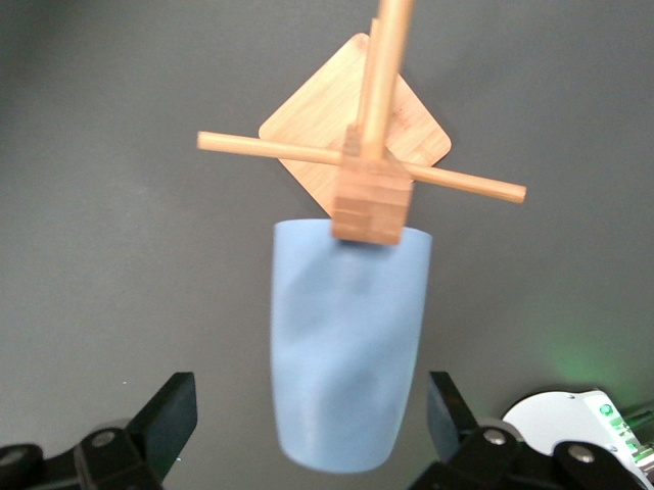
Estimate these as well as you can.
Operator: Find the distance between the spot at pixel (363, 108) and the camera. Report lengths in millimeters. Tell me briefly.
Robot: Approximately 142 mm.
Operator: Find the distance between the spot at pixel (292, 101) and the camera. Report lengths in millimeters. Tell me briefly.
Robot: Approximately 433 mm.
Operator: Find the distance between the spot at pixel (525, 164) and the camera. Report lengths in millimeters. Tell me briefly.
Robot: Approximately 452 mm.
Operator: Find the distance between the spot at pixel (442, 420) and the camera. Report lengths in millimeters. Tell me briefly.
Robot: Approximately 128 mm.
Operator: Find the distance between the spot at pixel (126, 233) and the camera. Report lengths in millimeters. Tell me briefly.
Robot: Approximately 509 mm.
